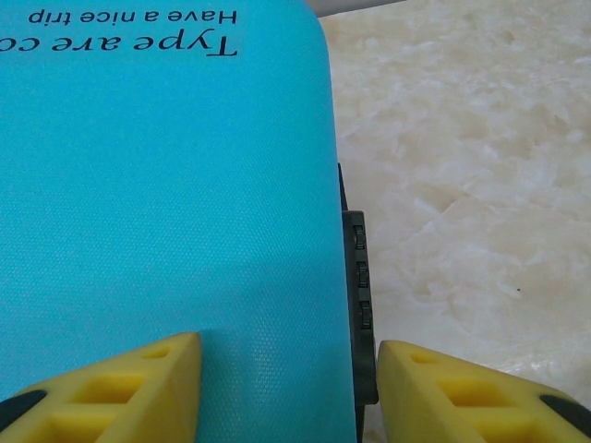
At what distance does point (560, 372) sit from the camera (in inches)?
10.49

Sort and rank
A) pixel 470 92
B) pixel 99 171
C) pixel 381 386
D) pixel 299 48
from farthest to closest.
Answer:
pixel 470 92, pixel 299 48, pixel 99 171, pixel 381 386

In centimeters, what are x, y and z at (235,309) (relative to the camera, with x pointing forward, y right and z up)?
(9.9, -1.5, -2.3)

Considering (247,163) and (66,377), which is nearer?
(66,377)

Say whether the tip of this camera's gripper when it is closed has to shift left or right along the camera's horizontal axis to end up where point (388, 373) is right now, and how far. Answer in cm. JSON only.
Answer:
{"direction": "right", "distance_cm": 2.3}

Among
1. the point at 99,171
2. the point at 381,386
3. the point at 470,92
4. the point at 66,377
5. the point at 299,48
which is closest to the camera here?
the point at 66,377

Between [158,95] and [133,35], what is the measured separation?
0.031 metres

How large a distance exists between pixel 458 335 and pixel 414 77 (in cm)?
25.7

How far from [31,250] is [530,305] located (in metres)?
0.327

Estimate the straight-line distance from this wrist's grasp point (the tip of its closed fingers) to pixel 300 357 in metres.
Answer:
0.004

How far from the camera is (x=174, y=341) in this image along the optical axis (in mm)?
85

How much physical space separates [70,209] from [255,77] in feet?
0.246

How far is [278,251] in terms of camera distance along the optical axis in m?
0.106

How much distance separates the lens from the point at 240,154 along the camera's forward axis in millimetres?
118

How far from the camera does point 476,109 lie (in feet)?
1.162

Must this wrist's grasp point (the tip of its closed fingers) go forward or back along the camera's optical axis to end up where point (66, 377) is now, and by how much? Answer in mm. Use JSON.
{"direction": "back", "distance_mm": 25}

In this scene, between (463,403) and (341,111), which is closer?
(463,403)

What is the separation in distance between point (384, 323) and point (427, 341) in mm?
35

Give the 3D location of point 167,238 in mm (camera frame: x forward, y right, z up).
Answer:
(106, -36, -4)

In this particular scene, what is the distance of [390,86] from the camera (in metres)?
0.373

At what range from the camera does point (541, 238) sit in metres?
0.303

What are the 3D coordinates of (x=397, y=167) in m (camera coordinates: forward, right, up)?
(0.339, 0.101, 0.053)

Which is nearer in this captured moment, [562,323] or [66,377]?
[66,377]

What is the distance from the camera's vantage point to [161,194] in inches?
4.41

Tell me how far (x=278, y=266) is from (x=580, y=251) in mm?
310

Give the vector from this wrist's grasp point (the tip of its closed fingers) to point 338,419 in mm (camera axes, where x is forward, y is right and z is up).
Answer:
(1, 12, -17)

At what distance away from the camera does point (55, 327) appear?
97 millimetres
